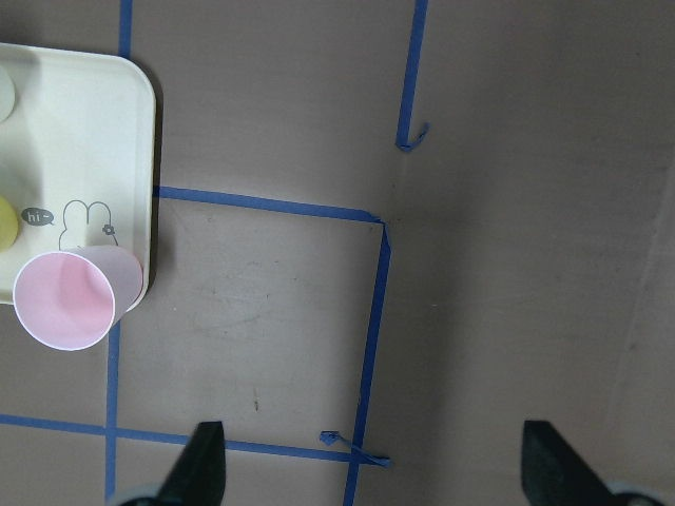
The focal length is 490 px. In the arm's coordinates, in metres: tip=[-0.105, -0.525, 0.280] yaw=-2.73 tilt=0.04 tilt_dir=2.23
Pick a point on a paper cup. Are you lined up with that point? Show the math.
Paper cup: pixel (76, 292)
Spot straight below the gripper: (352, 270)
Error right in the picture ≈ -0.243 m
Error up in the picture ≈ -0.012 m
Picture right, in the arm's axes = (cos(yaw), sin(yaw)) = (cos(-2.73), sin(-2.73)) = (-0.916, -0.400)
Picture up, in the arm's axes = (-sin(yaw), cos(yaw)) = (0.400, -0.916)
Move = error right × picture right + error up × picture up = -0.243 × (-0.916, -0.400) + (-0.012) × (0.400, -0.916) = (0.218, 0.108) m
New position = tip + move = (-0.105, -0.525) + (0.218, 0.108) = (0.113, -0.417) m
Distance to move = √(0.218² + 0.108²) = 0.243 m
Lined up (within 0.02 m)? 0.243 ≥ 0.02, so no
